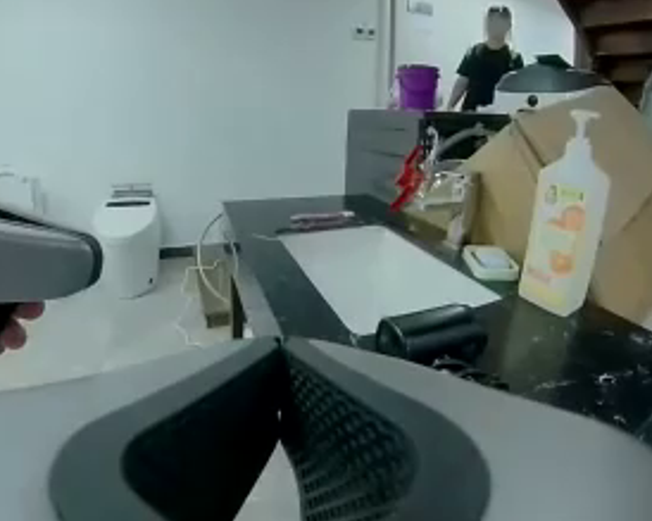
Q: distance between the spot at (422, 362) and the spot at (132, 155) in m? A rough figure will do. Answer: 2.5 metres.
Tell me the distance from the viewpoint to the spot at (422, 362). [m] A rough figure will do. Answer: 0.4 metres.
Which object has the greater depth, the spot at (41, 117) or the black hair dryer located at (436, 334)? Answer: The spot at (41, 117).
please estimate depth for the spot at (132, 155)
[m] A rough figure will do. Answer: 2.2 metres.
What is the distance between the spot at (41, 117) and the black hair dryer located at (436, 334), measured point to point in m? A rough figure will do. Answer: 2.7 metres.
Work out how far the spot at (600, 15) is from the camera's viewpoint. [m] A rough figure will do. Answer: 1.6 metres.
